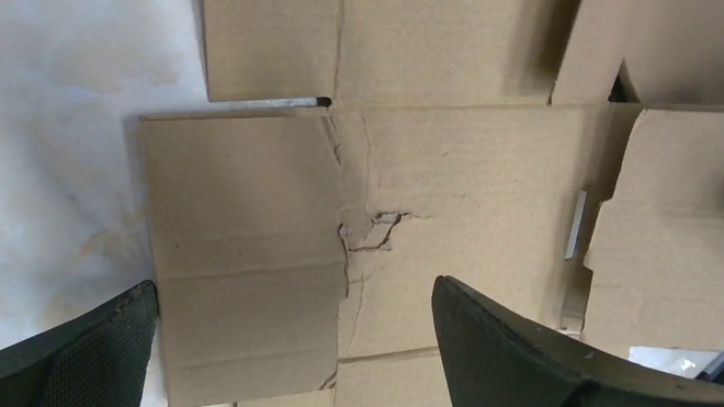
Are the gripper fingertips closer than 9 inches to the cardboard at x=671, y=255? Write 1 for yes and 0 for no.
1

